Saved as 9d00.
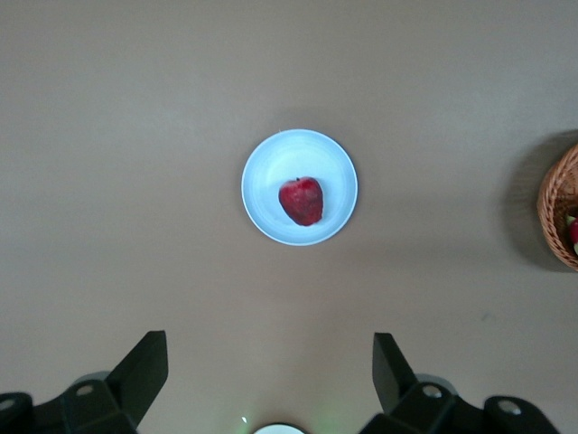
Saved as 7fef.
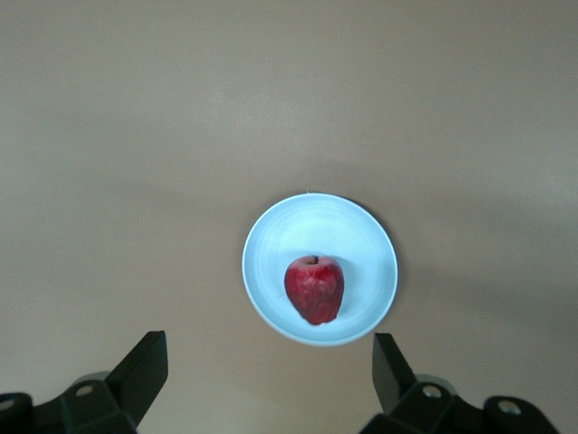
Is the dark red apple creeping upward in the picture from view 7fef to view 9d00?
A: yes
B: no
A
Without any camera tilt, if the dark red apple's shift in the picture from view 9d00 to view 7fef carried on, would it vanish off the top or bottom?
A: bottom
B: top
A
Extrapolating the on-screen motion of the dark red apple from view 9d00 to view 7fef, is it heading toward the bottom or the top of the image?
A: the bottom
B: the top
A
